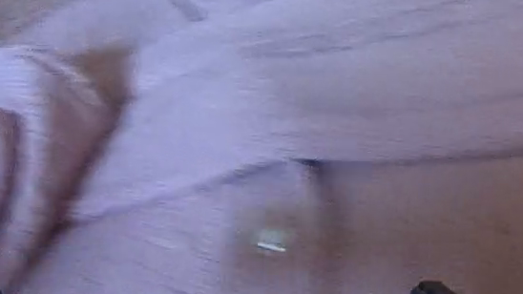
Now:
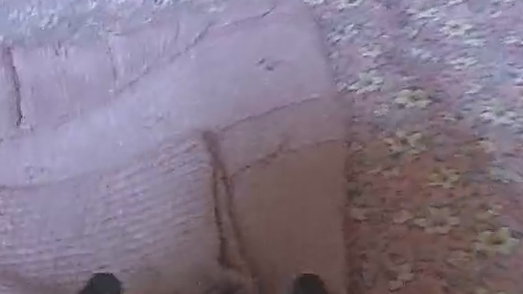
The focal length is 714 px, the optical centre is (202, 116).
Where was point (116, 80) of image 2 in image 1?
out of view
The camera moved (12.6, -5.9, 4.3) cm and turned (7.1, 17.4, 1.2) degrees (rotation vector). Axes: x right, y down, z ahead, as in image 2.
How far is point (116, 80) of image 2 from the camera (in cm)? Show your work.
Match in image 1: out of view, so can't triangulate
Estimated depth ≈ 30.4 cm
